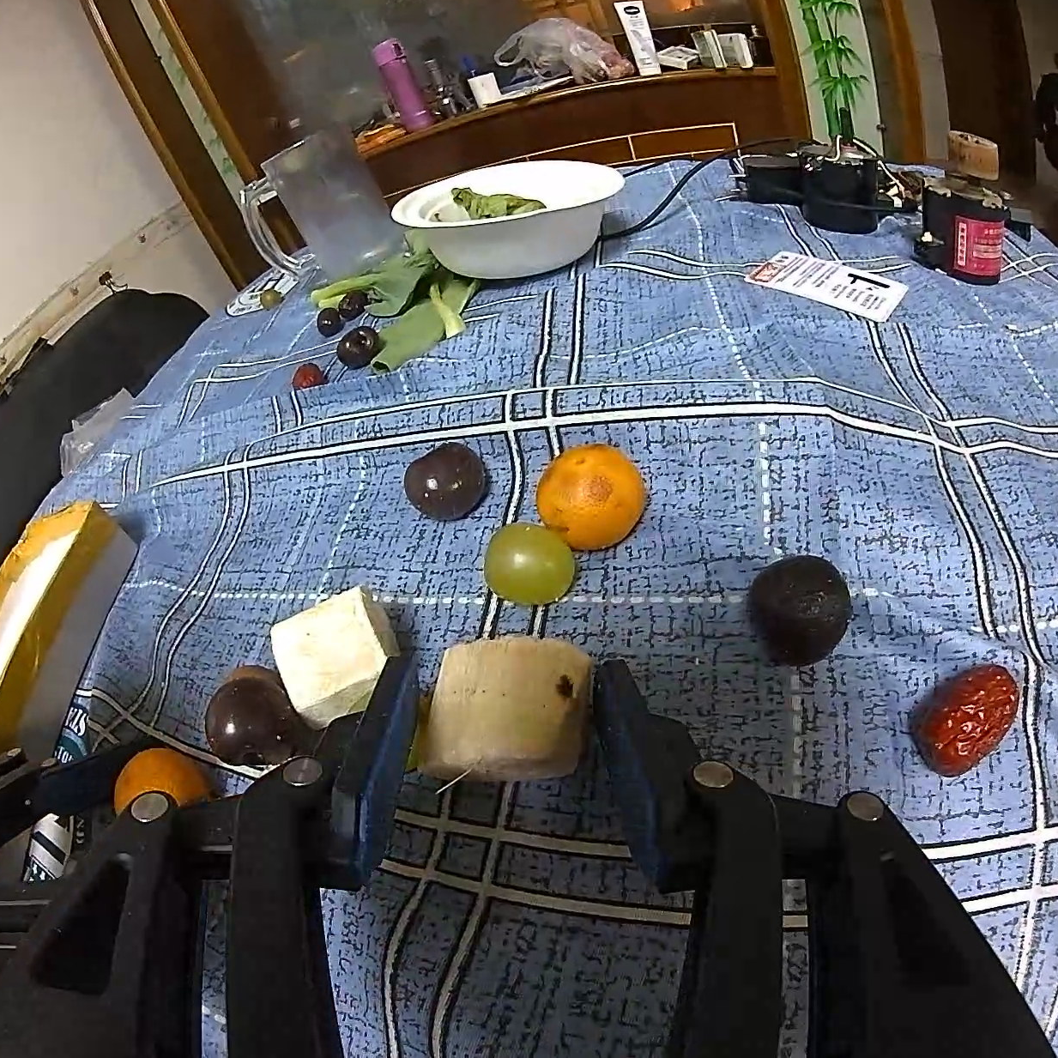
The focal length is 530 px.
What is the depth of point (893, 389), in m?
0.158
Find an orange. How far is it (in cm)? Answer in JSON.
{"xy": [593, 494], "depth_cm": 14.8}
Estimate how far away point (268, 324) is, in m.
0.440
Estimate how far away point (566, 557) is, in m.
0.151
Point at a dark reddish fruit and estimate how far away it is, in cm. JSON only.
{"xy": [359, 343], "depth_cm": 29.6}
